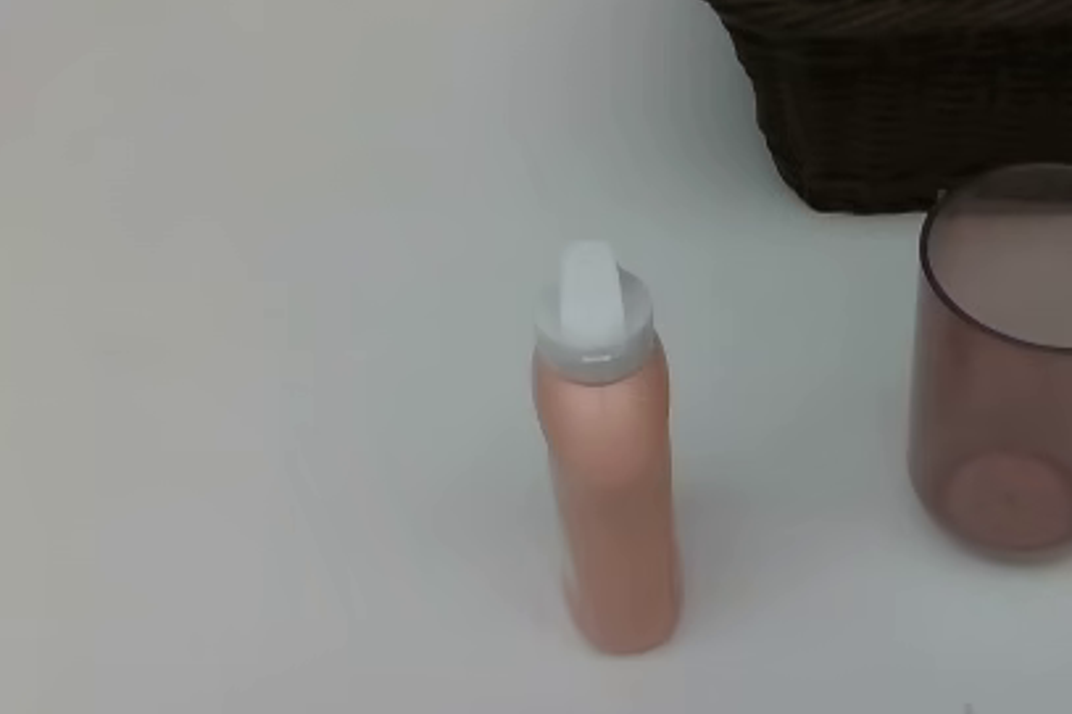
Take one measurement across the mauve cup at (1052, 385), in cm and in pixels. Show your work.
Real size ≈ 10.7 cm
Edges: (1044, 554), (1064, 167)
Size in pixels = √((1064 - 1044)² + (554 - 167)²) = 388 px
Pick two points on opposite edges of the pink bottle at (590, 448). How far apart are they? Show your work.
Real size ≈ 2.9 cm
Edges: (549, 451), (667, 444)
Size in pixels = √((667 - 549)² + (451 - 444)²) = 118 px
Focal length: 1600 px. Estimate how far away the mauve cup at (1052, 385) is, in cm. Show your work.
Depth = focal length · real size / size in pixels = 1600 · 10.7 / 388 = 44.1 cm
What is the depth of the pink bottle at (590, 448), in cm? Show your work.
Depth = focal length · real size / size in pixels = 1600 · 2.9 / 118 = 39.3 cm
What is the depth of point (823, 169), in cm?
53.4
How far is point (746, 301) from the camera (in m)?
0.529
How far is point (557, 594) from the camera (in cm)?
45.4
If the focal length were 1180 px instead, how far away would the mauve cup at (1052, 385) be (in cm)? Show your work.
Depth = focal length · real size / size in pixels = 1180 · 10.7 / 388 = 32.5 cm
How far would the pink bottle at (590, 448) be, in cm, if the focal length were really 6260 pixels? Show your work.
Depth = focal length · real size / size in pixels = 6260 · 2.9 / 118 = 153.8 cm
